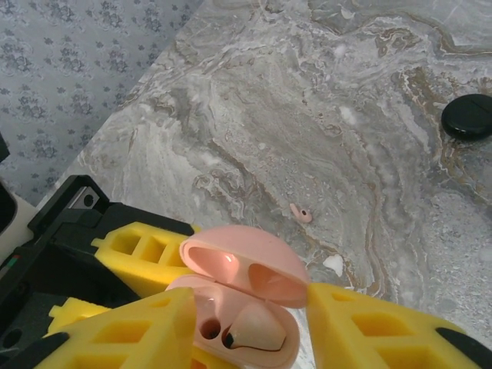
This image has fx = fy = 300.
A time-of-flight sensor at the camera times light round trips. Which gives the longer round trip: the lid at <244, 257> or the white fleck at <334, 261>?
[A] the white fleck [B] the lid
[A] the white fleck

With y measured upward from the image's bottom edge, is the y of the lid greater than the y of the earbud at <255, 330>?
[A] no [B] yes
[B] yes

If a tool sits on the left side of the white fleck in the camera's view and pushes it sideways, will the white fleck move away from the gripper?
[A] yes [B] no
[A] yes

Suppose the black round puck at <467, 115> and the earbud at <255, 330> swapped positions. From the camera's view, which side of the black round puck would the earbud at <255, 330> sit on, left or right?
[A] right [B] left
[A] right

From the wrist camera's view, on which side of the gripper, right or left, could another object sit while sharing the white fleck's side?
[A] right [B] left
[A] right

In a NumPy image array indexed as img[row, col] with row 0 at the top, is the row index of the lid larger than that of the black round puck?
[A] yes [B] no
[A] yes

